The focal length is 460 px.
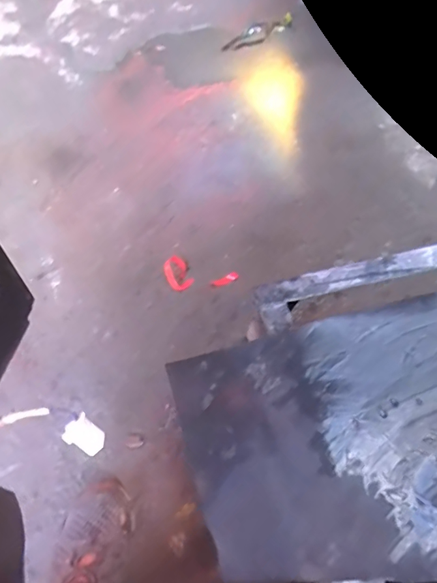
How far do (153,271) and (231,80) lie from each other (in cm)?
59.1

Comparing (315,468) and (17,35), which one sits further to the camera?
(17,35)

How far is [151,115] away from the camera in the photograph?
1119mm

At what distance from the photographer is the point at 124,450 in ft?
2.408

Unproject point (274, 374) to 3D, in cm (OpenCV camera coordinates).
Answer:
(5.1, 7.5, 41.8)

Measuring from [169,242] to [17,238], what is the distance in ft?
1.146

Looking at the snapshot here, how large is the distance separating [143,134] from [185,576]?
35.65 inches

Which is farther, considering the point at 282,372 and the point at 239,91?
the point at 239,91

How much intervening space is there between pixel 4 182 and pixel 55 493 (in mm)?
657

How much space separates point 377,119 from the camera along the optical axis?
3.417 ft

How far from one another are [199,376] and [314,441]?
0.392ft

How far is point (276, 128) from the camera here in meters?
1.047

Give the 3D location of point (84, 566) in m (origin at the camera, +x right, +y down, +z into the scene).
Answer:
(-0.176, 0.362, 0.607)

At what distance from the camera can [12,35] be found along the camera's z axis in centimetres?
125.4

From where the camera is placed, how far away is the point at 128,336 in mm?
831

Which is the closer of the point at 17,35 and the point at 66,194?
the point at 66,194

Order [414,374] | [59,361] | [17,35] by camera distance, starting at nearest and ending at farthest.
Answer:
1. [414,374]
2. [59,361]
3. [17,35]

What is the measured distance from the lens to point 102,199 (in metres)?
1.001

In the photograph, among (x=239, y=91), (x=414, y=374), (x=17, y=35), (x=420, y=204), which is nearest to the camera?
(x=414, y=374)

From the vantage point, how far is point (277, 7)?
1.242 m

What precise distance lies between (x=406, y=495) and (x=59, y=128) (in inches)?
41.17

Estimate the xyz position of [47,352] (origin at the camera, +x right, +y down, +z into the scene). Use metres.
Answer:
(-0.305, 0.109, 0.822)

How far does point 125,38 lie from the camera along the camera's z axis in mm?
1245
